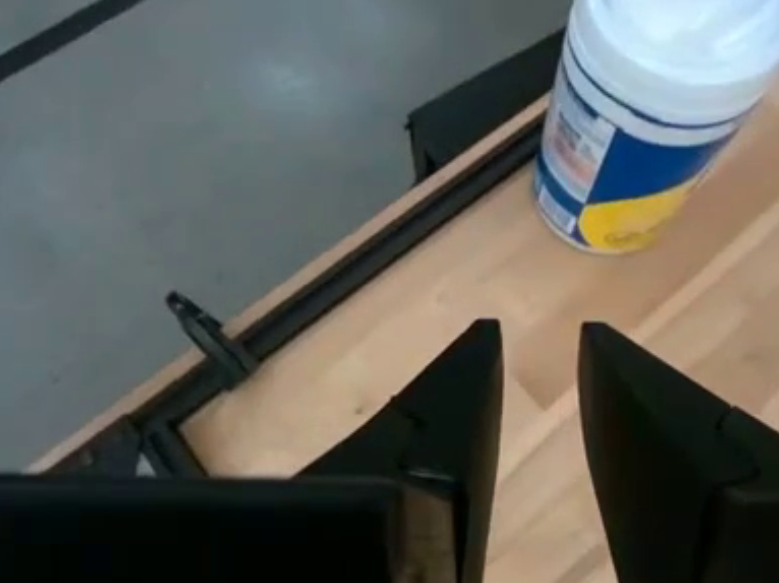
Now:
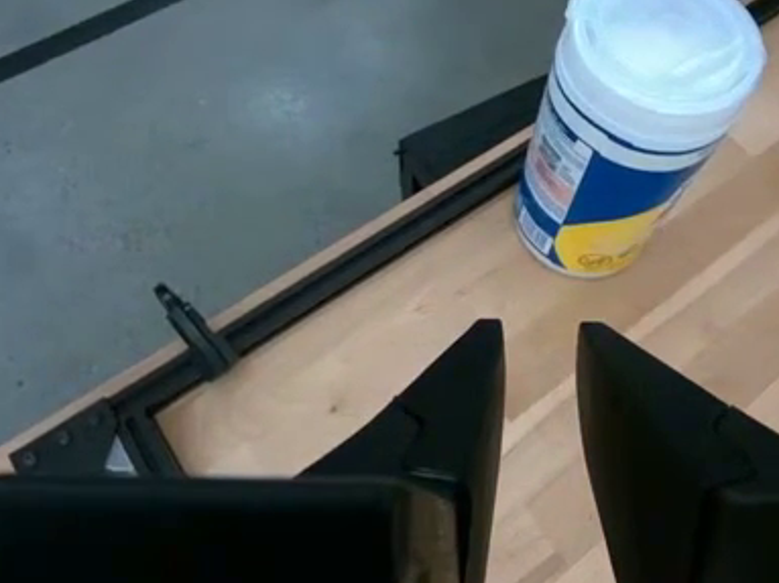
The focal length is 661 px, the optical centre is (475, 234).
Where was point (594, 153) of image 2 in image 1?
[617, 130]
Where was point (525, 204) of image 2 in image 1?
[545, 182]
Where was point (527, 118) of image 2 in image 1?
[542, 87]
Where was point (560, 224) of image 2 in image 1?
[583, 203]
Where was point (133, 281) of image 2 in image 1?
[153, 274]
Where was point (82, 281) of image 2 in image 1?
[103, 277]
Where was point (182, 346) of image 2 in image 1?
[199, 355]
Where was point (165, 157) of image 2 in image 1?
[174, 146]
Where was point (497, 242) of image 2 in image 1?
[518, 223]
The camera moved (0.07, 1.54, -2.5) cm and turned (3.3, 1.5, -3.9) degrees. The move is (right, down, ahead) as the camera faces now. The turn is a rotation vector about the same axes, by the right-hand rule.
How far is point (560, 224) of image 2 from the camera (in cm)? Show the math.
Match in image 1: (583, 203)
Lens distortion: small
Without the rotation = (583, 203) rotated by (-3.3, -1.5, 3.9) degrees = (566, 248)
Parallax in y = 248 - 224 = 24 px
Pixels from centre = 248 - 234 = 14 px
Depth = (focal length · move down - pixels from centre · move ahead) / parallax = (661 · 1.54 - 14 · (-2.5)) / 24 = (1017.94 - (-35)) / 24 = 1052.94 / 24 = 43.9 cm
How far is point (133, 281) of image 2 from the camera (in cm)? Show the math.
Match in image 1: (153, 274)
Lens distortion: small
Without the rotation = (153, 274) rotated by (-3.3, -1.5, 3.9) degrees = (127, 290)
Parallax in y = 290 - 281 = 9 px, too small to triangulate
Depth ≈ 137.9 cm
